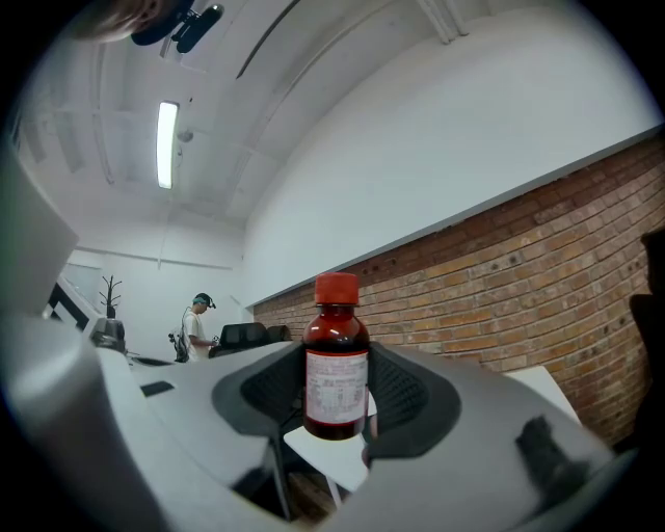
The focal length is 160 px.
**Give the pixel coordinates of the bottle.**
x=335, y=354

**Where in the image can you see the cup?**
no cup in view

